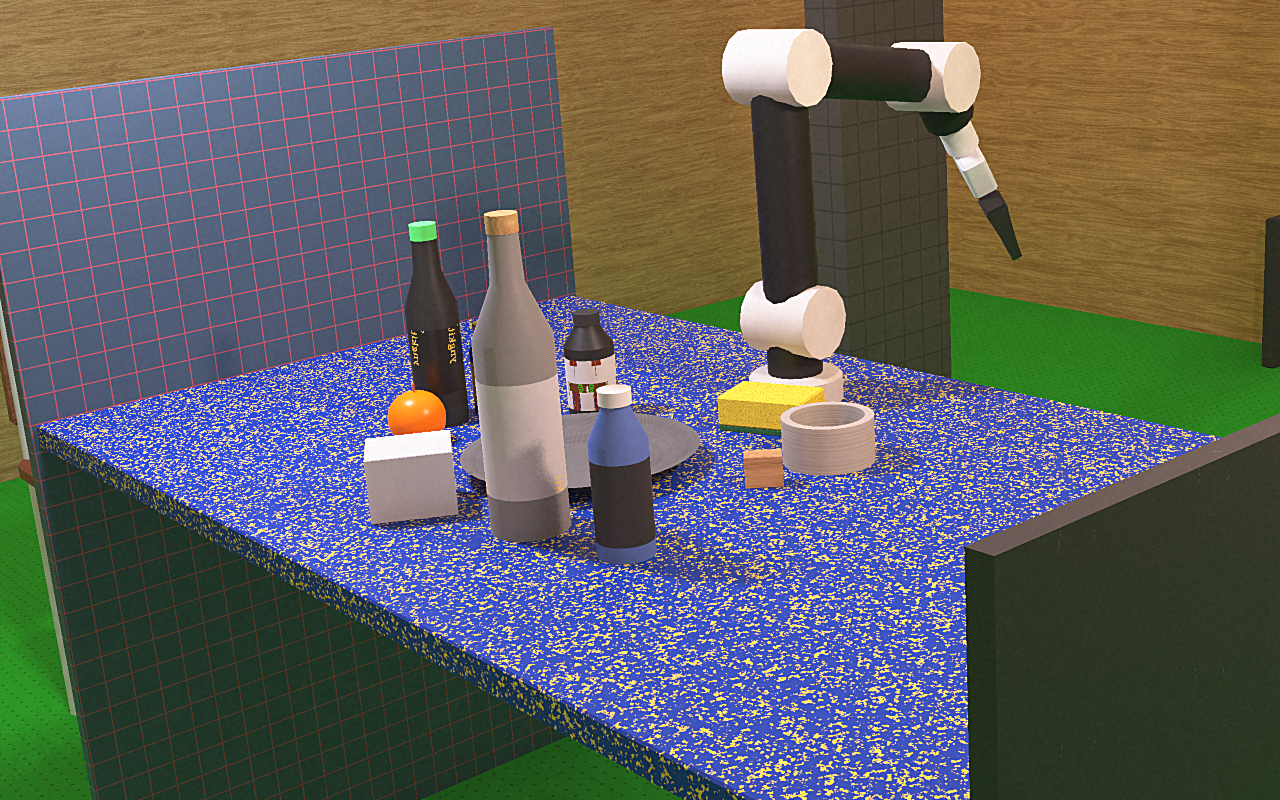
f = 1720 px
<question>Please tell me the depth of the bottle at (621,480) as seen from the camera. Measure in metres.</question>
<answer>roughly 1.49 meters</answer>
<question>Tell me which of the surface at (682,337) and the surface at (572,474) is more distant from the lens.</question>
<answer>the surface at (682,337)</answer>
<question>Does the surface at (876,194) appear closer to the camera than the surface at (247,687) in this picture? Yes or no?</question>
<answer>no</answer>
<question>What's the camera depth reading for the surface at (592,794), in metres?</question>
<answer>roughly 2.54 meters</answer>
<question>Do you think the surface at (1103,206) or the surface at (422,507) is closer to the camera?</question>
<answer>the surface at (422,507)</answer>
